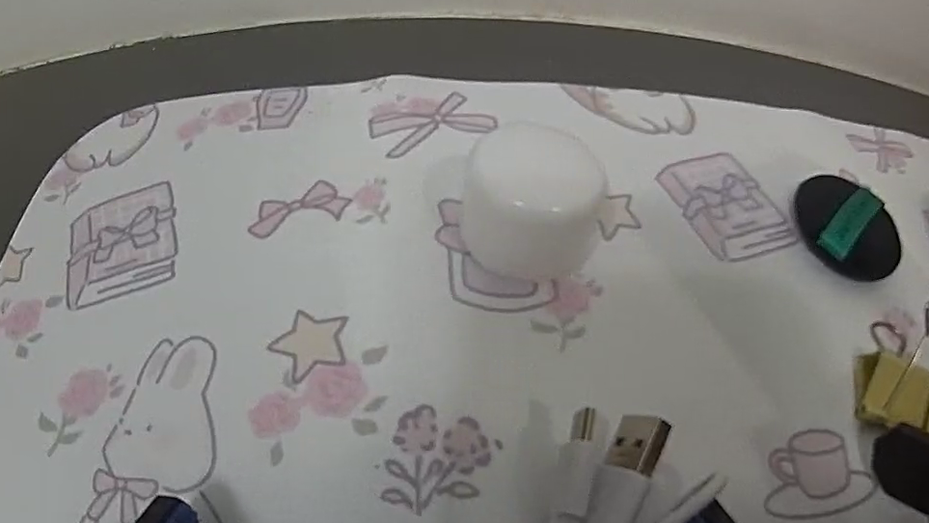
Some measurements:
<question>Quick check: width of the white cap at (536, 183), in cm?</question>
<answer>The span of the white cap at (536, 183) from edge to edge is 3.1 centimeters.</answer>
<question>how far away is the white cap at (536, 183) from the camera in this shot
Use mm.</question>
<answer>The white cap at (536, 183) lies at roughly 130 millimeters from the camera.</answer>
